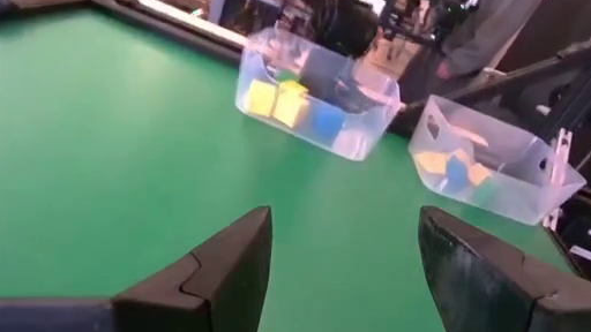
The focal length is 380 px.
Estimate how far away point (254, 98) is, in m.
0.440
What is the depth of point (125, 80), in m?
0.421
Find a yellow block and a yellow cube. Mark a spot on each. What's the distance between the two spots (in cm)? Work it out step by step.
Yellow block: at (262, 91), depth ~ 43.3 cm
Yellow cube: at (291, 108), depth ~ 43.8 cm
Gap in the image plane ~ 3.8 cm
Depth gap = 43.8 - 43.3 = 0.5 cm
Straight-line distance = sqrt(gap in the image plane**2 + depth gap**2) = sqrt(3.8**2 + 0.5**2) = 3.8 cm
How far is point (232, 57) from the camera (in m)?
0.569
